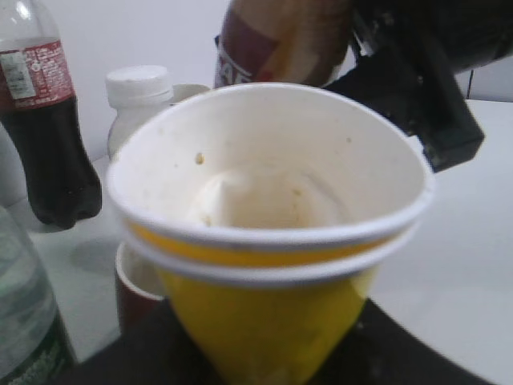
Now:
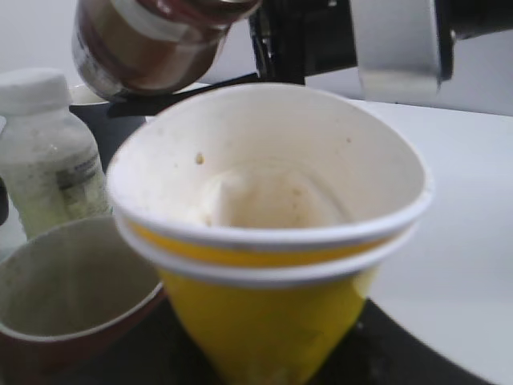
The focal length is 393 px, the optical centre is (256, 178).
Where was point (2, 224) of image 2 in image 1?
[94, 213]
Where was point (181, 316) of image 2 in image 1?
on the gripper
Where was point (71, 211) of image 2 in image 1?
hidden
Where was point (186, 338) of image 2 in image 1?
on the gripper
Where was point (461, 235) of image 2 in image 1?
out of view
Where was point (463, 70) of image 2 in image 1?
out of view
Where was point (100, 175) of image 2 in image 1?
hidden
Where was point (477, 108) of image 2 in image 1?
out of view
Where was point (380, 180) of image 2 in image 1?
moved
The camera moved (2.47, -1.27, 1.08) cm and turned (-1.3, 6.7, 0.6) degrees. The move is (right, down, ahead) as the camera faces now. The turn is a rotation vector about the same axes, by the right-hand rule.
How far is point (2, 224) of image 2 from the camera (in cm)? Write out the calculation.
Same point in image 1: (94, 213)
Lens distortion: small
With the camera's turn undone = (94, 213) rotated by (1.3, -6.7, -0.6) degrees = (38, 208)
Shift in x = 38 - 2 = 36 px
Pixels from centre = 38 - 256 = -218 px
Depth = (focal length * move right - pixels from centre * move ahead) / shift = (393 * 2.47 - (-218) * 1.08) / 36 = (970.71 - (-235.44)) / 36 = 1206.15 / 36 = 33.5 cm
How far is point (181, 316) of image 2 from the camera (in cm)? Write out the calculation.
Same point in image 1: it moves with the camera, so can't triangulate
Estimated depth: about 7.7 cm
